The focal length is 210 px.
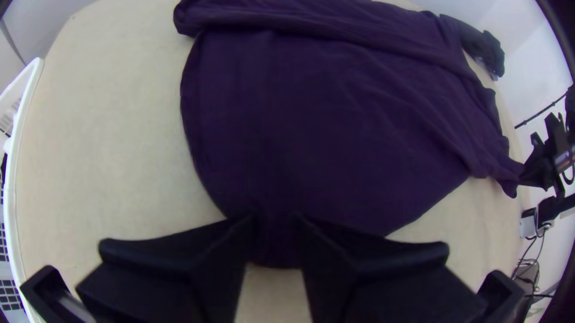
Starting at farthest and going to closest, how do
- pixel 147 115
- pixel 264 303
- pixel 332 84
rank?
pixel 332 84 → pixel 147 115 → pixel 264 303

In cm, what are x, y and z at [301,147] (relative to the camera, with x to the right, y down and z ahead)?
(1.9, -1.2, 14.0)

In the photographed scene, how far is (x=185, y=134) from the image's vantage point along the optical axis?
0.132 meters

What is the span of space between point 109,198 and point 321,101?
0.177 meters

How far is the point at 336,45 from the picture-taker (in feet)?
0.572

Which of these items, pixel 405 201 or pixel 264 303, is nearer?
pixel 264 303

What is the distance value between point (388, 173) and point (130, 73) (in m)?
0.239

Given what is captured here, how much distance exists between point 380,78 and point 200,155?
178mm

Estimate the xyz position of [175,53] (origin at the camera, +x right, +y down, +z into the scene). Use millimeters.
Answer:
(-89, -102, 154)

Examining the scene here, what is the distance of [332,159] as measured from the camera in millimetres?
144

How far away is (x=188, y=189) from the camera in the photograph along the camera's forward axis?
12.5 cm

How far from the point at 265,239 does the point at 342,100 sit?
122mm

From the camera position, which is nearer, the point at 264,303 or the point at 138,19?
the point at 264,303

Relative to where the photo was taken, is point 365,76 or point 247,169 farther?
point 365,76

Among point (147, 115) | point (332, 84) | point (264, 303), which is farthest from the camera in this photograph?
point (332, 84)

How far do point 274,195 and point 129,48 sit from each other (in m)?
0.206

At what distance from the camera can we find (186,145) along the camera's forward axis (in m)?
0.133

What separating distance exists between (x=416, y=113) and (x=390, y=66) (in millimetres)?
62

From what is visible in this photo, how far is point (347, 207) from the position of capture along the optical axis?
137 mm

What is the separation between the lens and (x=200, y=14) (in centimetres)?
13.9

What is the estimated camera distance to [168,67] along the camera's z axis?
14.8 cm

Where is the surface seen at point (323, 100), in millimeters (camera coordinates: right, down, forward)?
(40, -51, 155)

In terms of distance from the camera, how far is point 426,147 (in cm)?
16.0
